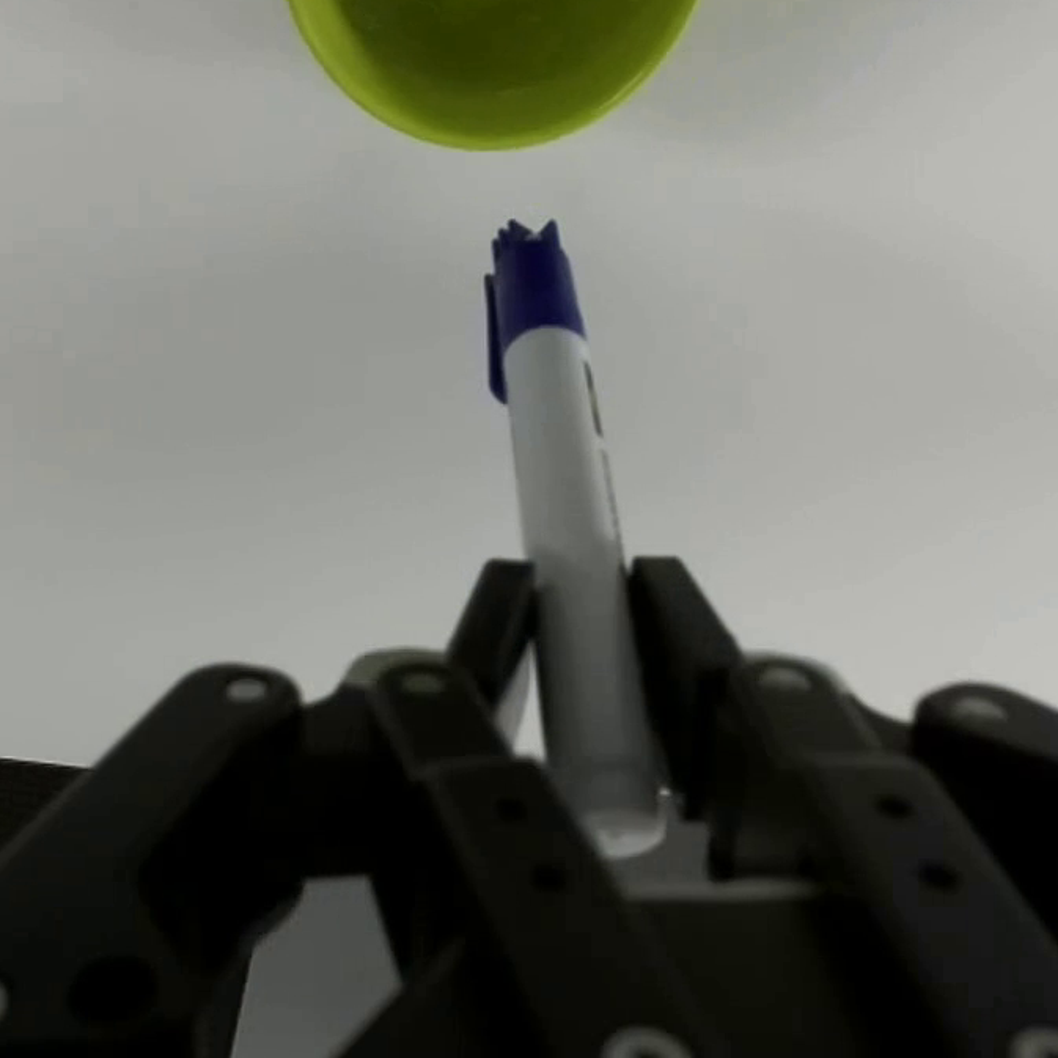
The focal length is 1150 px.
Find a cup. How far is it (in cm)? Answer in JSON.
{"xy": [486, 30], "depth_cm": 29.4}
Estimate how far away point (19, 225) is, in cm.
38.6
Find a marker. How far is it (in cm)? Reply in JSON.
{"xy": [598, 749], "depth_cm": 14.1}
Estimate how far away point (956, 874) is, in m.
0.089
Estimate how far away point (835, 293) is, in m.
0.370
